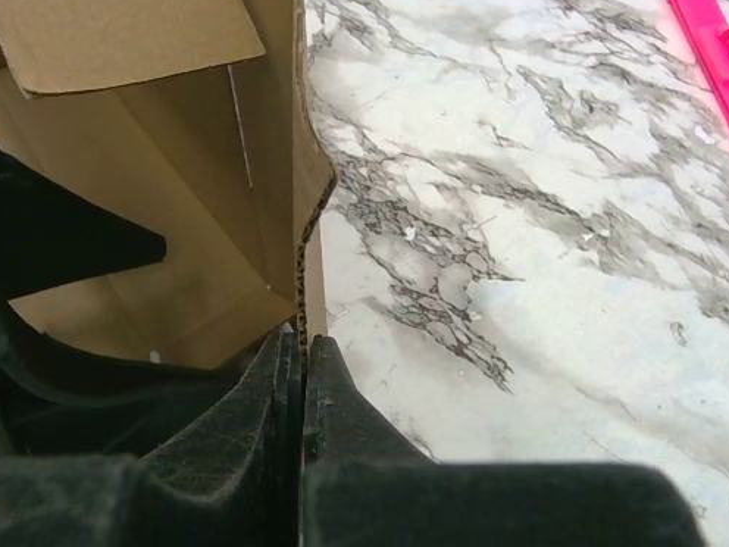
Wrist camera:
- depth separation pixel (49, 200) to pixel (704, 415): 0.040 meters
- camera range to pixel (216, 219): 0.318 meters
- nearer to lens (pixel (237, 463) / pixel (90, 369)): Pixel (237, 463)
